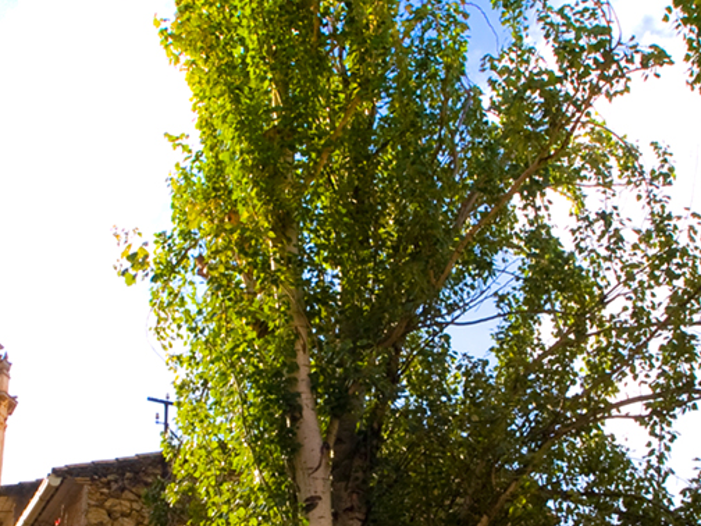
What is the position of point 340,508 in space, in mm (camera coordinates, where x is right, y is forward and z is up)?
(-87, 9671, -2020)

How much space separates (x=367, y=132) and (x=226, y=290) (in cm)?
190

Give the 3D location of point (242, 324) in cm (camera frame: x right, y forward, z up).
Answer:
(-90, 1000, -52)

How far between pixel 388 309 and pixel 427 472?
1.73m

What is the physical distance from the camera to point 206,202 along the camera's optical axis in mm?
10444

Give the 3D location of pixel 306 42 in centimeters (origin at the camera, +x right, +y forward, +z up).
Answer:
(-38, 1068, 190)

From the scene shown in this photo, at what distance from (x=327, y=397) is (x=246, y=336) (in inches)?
34.2

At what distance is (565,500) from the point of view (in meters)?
10.9

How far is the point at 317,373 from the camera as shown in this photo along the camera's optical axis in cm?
972

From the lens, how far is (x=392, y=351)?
10.2m

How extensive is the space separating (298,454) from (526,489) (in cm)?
251

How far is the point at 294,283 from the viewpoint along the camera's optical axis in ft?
33.2

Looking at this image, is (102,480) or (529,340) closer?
(529,340)

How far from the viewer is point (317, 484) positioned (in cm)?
942

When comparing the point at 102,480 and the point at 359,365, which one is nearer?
the point at 359,365

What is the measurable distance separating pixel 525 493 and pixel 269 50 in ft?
15.1

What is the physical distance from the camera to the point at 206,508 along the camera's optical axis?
10.1 m

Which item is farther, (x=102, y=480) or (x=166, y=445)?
(x=102, y=480)

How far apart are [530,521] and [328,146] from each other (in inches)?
154

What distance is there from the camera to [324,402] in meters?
9.68

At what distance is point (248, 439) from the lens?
9555 mm
